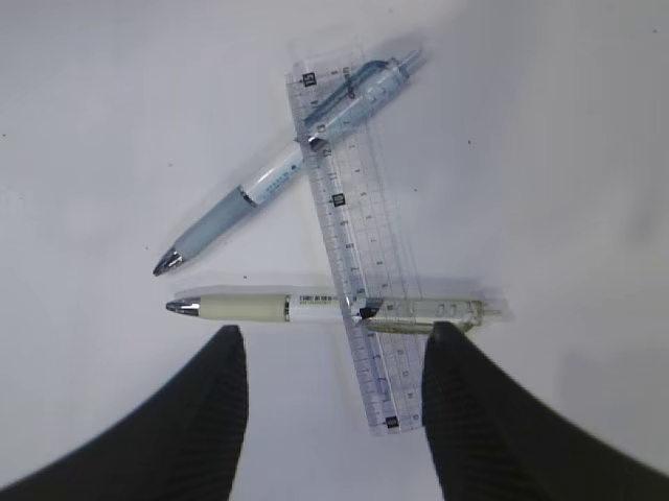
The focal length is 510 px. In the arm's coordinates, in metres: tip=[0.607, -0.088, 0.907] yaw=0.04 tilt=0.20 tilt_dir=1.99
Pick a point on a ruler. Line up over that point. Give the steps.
Ruler: at (356, 211)
Going straight down, the gripper lands at: (345, 230)
Offset right in the image ≈ 0.005 m
Offset up in the image ≈ 0.009 m
Image right, in the arm's axes = (cos(yaw), sin(yaw)) = (cos(0.04), sin(0.04)) = (0.999, 0.040)
Image up, in the arm's axes = (-sin(yaw), cos(yaw)) = (-0.040, 0.999)
Move = offset right · image right + offset up · image up = 0.005 · (0.999, 0.040) + 0.009 · (-0.040, 0.999) = (0.005, 0.009) m
Goal = tip + move = (0.607, -0.088) + (0.005, 0.009) = (0.612, -0.079) m
Length of the move = √(0.005² + 0.009²) = 0.010 m
Lined up to begin with (within 0.02 m)? 0.010 < 0.02, so yes
